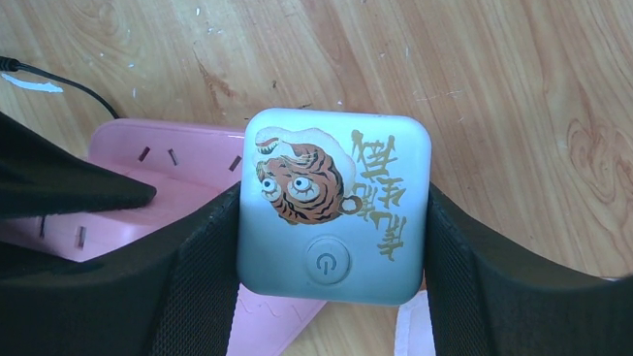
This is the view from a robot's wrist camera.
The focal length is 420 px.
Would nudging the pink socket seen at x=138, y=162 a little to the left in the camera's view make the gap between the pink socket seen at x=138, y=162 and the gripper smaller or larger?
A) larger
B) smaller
A
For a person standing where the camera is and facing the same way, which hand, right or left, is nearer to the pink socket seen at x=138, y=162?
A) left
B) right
A
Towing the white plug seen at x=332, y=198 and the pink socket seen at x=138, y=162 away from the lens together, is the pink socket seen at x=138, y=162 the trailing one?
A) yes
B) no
B
